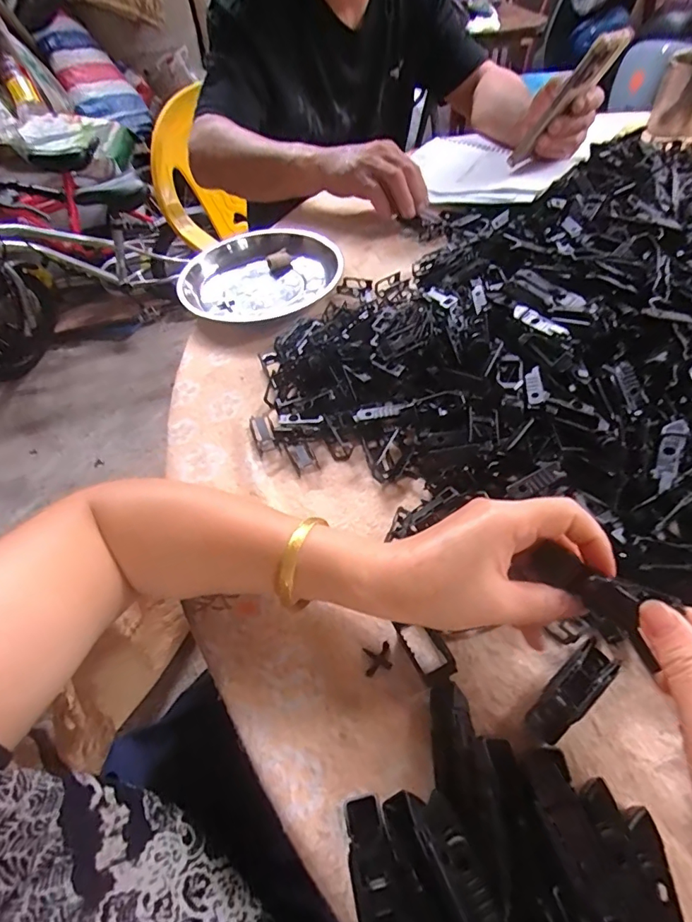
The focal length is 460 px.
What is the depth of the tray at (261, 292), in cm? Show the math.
Edges: (175, 293), (343, 256)
Actual size ≈ 19.9 cm
Apparent size = sqrt((343 - 175)^2 + (293 - 256)^2) = 172 px
Distance = focal length * actual size / apparent size = 460 * 19.9 / 172 = 53.2 cm
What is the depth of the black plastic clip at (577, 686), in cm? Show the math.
Edges: (605, 654), (532, 740)
Actual size ≈ 6.4 cm
Apparent size = sqrt((605 - 532)^2 + (740 - 654)^2) = 113 px
Distance = focal length * actual size / apparent size = 460 * 6.4 / 113 = 26.1 cm
